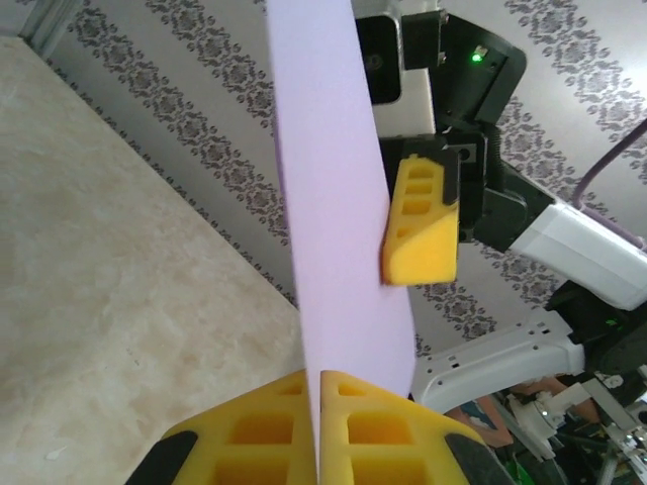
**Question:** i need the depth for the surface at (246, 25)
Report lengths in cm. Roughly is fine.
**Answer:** Approximately 66 centimeters.

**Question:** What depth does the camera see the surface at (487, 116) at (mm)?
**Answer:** Approximately 268 millimeters.

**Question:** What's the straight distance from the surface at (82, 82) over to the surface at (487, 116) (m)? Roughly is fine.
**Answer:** Approximately 0.76 meters.

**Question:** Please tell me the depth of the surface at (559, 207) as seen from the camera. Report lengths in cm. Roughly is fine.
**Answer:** Approximately 31 centimeters.

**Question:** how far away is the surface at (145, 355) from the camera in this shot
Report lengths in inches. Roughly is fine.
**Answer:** Approximately 16 inches.

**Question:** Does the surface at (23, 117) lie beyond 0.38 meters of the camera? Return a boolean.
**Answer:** True

